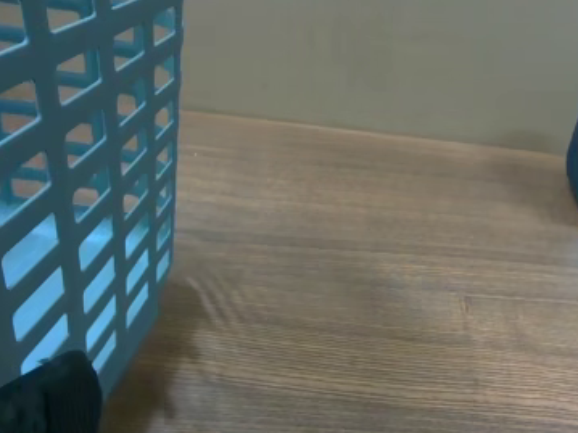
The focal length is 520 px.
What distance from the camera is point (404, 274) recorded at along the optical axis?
393 mm

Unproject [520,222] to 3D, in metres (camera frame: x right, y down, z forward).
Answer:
(0.212, 0.006, 0.454)

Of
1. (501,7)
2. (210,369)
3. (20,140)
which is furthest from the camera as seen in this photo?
(501,7)

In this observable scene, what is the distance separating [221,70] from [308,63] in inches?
3.93

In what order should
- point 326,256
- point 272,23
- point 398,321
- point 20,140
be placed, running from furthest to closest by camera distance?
point 272,23 > point 326,256 > point 398,321 > point 20,140

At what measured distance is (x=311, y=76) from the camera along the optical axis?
588 millimetres

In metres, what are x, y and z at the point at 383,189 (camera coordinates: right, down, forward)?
(0.092, -0.026, 0.497)

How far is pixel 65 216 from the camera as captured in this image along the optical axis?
19.5cm

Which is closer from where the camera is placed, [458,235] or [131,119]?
[131,119]

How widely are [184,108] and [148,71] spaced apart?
1.329ft

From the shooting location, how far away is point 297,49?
57.5 centimetres

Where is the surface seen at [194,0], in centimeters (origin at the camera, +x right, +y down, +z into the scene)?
(-9.9, -22.9, 56.5)

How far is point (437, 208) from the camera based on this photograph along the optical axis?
472mm

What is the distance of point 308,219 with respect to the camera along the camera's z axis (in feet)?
1.482

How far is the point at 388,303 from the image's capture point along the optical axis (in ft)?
1.198

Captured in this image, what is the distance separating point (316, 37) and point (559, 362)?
406 mm

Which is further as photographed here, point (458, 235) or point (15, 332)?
point (458, 235)

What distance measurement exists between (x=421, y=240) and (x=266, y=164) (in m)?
0.180

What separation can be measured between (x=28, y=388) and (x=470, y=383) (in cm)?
27.8

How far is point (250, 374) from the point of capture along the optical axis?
31.5 cm

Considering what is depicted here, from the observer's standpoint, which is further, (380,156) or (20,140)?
(380,156)

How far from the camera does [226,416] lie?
0.292m

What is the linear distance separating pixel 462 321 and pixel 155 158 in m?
0.226
